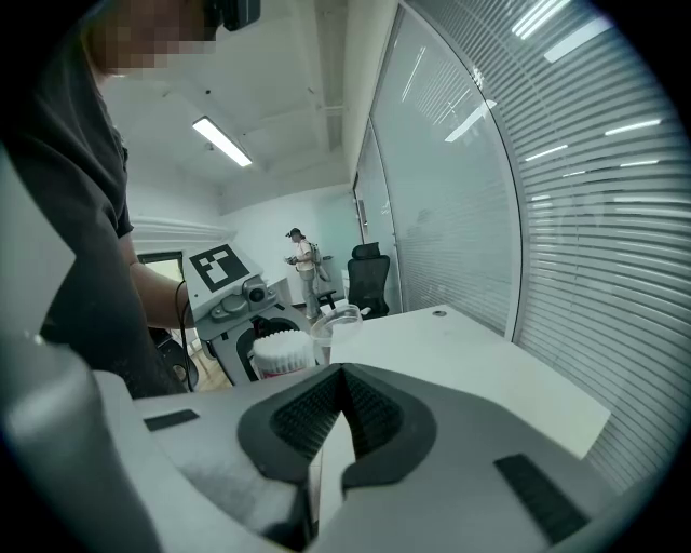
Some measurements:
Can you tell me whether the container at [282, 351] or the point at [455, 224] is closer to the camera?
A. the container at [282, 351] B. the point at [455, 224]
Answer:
A
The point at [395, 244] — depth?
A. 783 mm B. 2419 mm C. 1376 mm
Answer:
C
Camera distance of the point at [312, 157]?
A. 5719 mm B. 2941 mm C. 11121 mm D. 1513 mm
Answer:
B
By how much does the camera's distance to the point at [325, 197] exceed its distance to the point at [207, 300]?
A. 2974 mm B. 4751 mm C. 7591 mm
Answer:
A
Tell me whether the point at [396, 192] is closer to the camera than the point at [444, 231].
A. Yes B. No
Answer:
B
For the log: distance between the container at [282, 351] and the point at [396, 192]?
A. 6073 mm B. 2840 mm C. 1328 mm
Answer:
C
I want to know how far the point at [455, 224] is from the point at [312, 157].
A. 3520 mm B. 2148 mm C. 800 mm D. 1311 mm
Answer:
A
